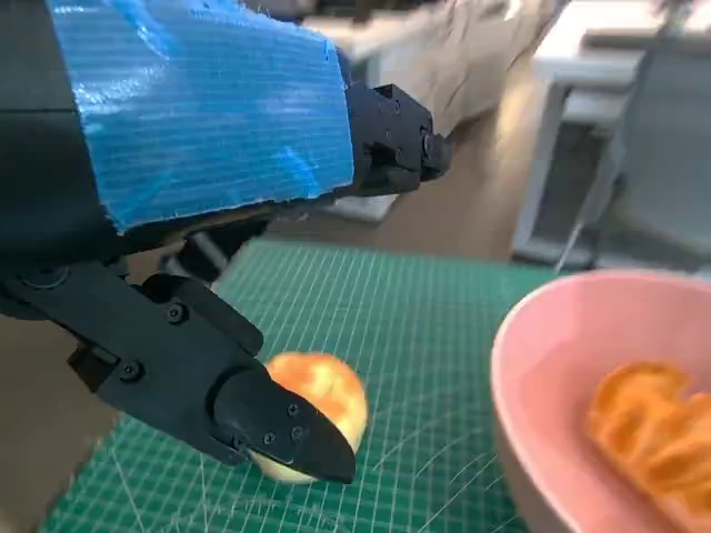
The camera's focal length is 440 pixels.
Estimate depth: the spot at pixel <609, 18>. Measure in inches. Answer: 45 inches or so.
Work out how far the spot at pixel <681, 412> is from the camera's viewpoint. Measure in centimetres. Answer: 22 centimetres, roughly.
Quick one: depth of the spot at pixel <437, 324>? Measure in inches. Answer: Depth: 14 inches.
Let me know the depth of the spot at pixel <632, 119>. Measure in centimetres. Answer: 94 centimetres, roughly.
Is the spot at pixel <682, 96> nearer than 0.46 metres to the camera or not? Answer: No.
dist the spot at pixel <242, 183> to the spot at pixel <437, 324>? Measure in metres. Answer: I get 0.31 metres.
